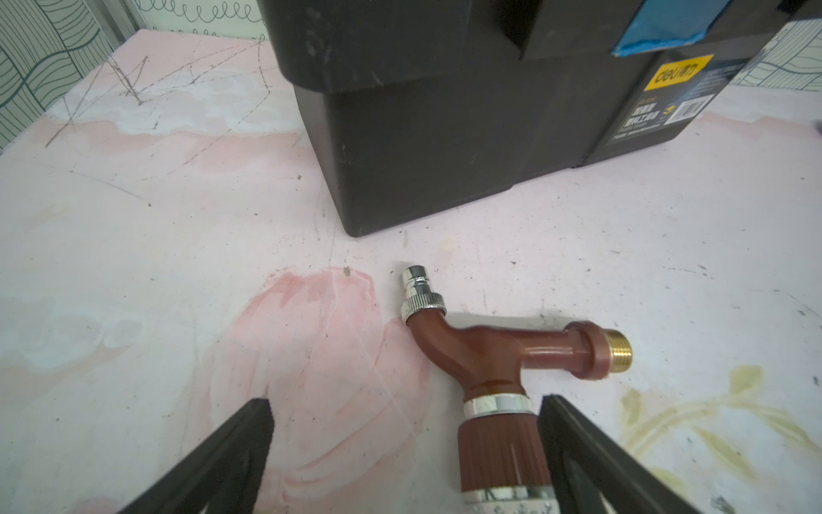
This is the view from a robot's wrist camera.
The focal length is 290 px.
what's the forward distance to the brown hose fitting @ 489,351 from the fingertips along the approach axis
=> 37 millimetres ahead.
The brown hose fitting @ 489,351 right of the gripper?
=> Yes.
